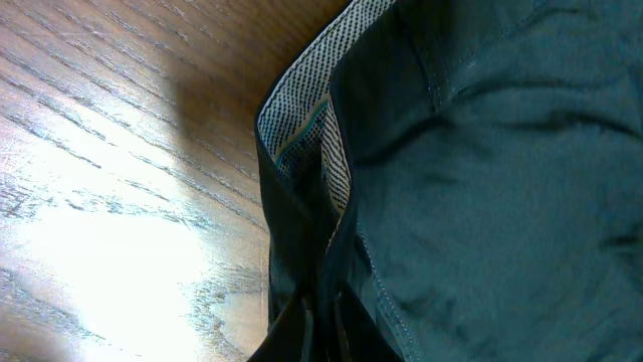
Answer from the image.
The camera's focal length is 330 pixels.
Prompt: What distance is there between the spot at 574,305 and the spot at 227,342 in mm?
Response: 240mm

Prompt: Next, the distance between the spot at 509,311 and the spot at 263,304. (Unit: mm)
Response: 167mm

Prompt: camera to the spot at 489,49 distance pls
(Unit: mm)
Response: 148mm

Prompt: Give me the range from the camera to the spot at 75,67. (Unit: mm)
Response: 100mm

Prompt: depth of the spot at 574,305
(Unit: mm)
Response: 233mm

Prompt: How far from the camera would you say the spot at 263,304 is in mm?
Response: 153mm

Prompt: Which one is closer up, the spot at 227,342 or the spot at 509,311?
Response: the spot at 227,342

